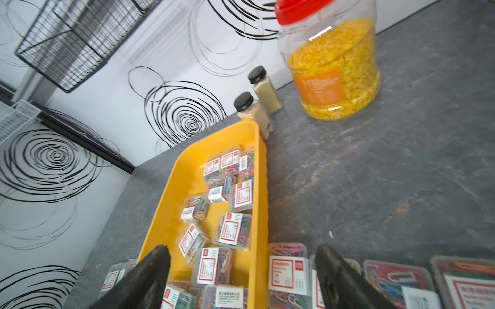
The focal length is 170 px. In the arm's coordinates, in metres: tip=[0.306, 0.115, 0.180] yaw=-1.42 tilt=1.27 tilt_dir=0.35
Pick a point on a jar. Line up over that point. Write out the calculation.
Jar: at (327, 48)
Spot straight below the gripper: (316, 290)
Error right in the picture ≈ 0.111 m
Error up in the picture ≈ 0.244 m
Picture right, in the arm's axes = (cos(yaw), sin(yaw)) = (cos(-1.42), sin(-1.42)) = (0.150, -0.989)
Picture up, in the arm's axes = (-sin(yaw), cos(yaw)) = (0.989, 0.150)
Move = error right × picture right + error up × picture up = 0.111 × (0.150, -0.989) + 0.244 × (0.989, 0.150) = (0.258, -0.073) m
Goal = tip + move = (0.306, 0.115) + (0.258, -0.073) = (0.564, 0.042) m
Length of the move = √(0.258² + (-0.073)²) = 0.268 m
Lined up before moving (within 0.02 m)? 0.268 ≥ 0.02, so no
